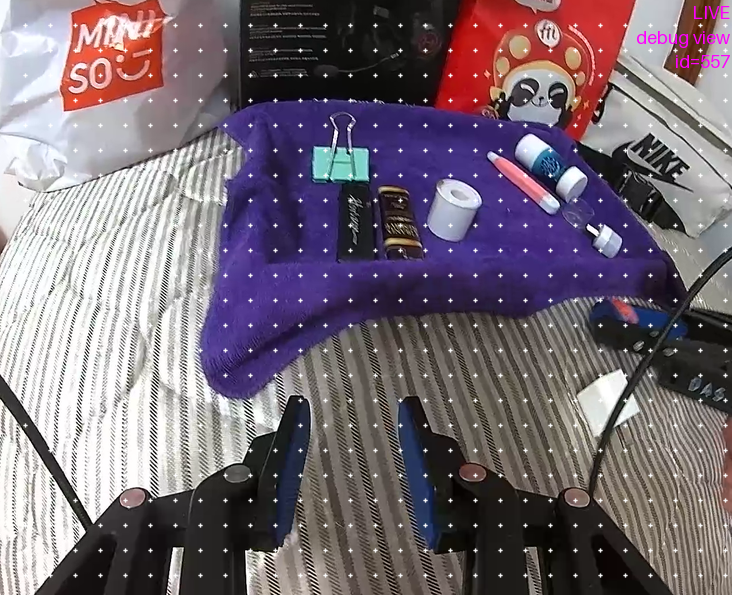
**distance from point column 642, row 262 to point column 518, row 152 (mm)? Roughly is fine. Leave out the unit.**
172

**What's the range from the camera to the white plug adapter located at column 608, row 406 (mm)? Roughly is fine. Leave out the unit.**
152

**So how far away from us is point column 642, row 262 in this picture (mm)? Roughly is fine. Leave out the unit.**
213

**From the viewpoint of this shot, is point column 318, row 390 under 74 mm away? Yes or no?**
no

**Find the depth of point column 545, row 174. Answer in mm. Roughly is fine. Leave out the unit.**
302

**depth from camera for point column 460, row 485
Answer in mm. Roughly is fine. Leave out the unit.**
71

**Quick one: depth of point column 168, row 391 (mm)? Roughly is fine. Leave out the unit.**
146

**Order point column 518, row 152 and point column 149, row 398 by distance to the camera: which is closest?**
point column 149, row 398

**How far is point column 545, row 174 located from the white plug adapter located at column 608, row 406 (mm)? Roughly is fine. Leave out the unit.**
239

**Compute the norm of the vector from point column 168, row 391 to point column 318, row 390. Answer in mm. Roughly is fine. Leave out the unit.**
74

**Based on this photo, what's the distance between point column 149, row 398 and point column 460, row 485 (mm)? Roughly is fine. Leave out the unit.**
145

